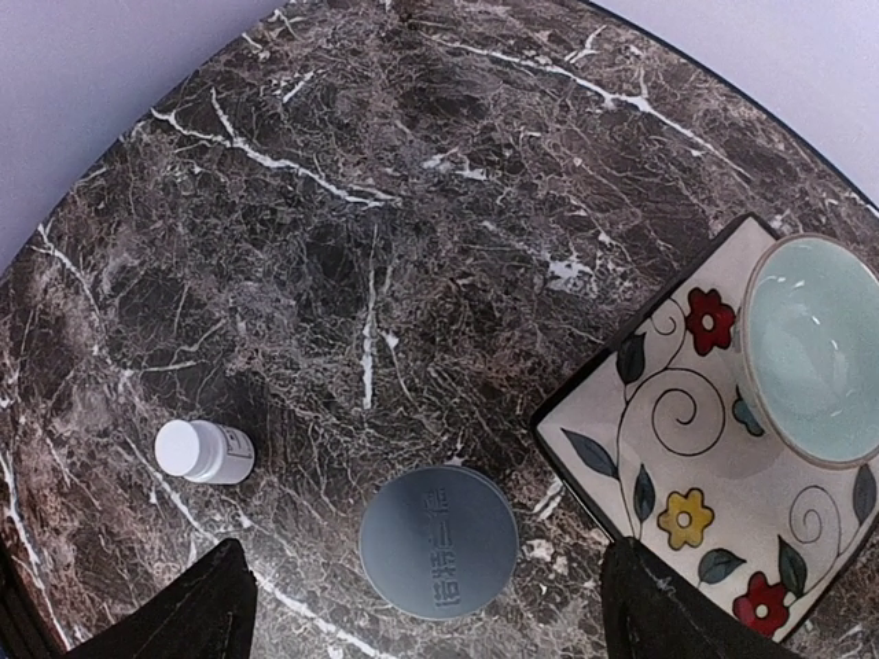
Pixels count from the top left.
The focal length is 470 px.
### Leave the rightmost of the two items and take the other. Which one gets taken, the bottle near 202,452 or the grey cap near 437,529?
the bottle

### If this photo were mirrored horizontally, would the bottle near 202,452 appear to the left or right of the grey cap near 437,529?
right

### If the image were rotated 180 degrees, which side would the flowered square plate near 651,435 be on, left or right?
left

